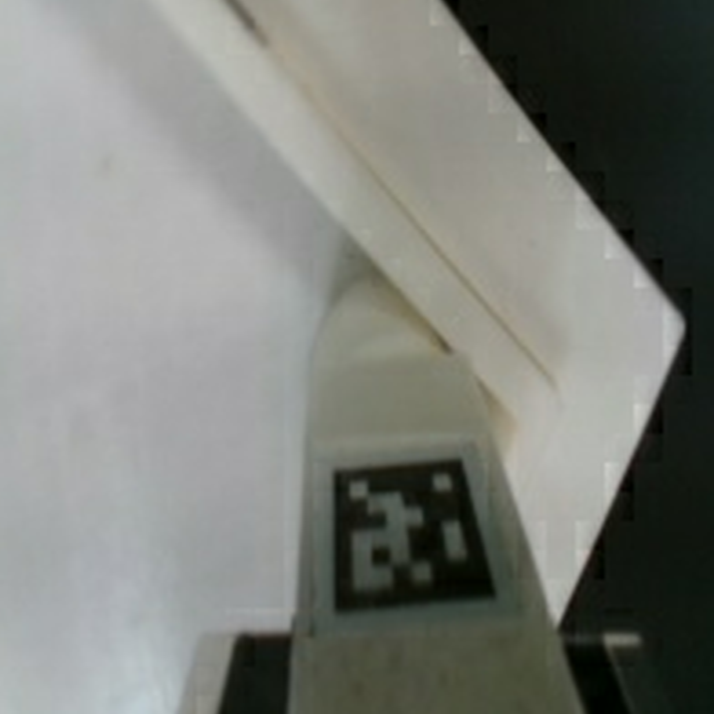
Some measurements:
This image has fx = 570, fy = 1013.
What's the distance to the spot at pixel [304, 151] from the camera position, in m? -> About 0.10 metres.
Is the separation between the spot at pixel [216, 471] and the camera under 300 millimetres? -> Yes.
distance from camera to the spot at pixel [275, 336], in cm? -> About 14 centimetres.
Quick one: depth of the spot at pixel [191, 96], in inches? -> About 5 inches.
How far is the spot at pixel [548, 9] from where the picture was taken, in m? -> About 0.13 metres.
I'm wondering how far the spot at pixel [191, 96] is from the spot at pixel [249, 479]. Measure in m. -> About 0.05 metres.
